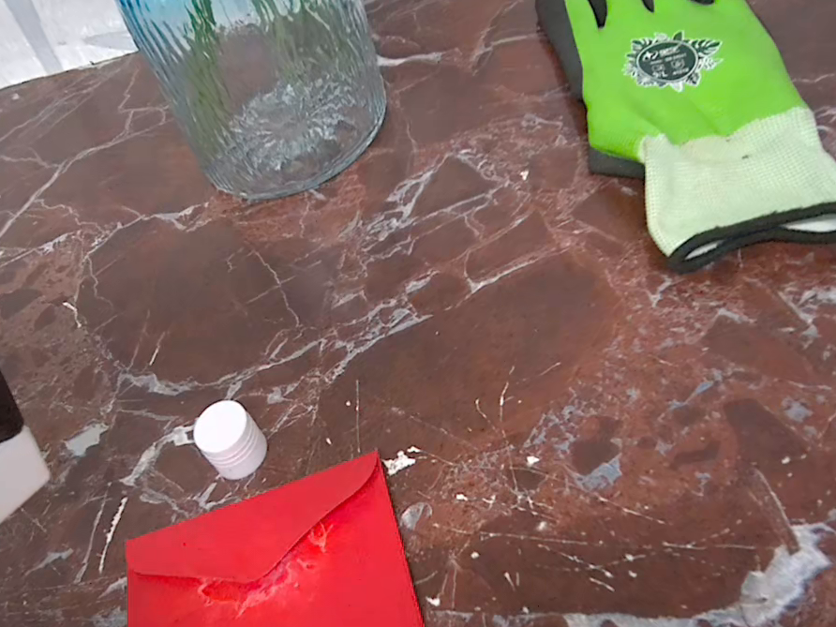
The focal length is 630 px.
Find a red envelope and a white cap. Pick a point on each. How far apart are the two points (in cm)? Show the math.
Red envelope: pixel (275, 614), depth: about 22.8 cm
White cap: pixel (231, 442), depth: about 25.5 cm
Offset across the image: about 6.0 cm
Depth offset = 25.5 - 22.8 = 2.7 cm
Straight-line distance = sqrt(offset across the image^2 + depth offset^2) = sqrt(6.0^2 + 2.7^2) = 6.6 cm
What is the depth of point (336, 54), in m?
0.33
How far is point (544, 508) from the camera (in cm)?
23.0
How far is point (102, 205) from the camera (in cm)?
41.6
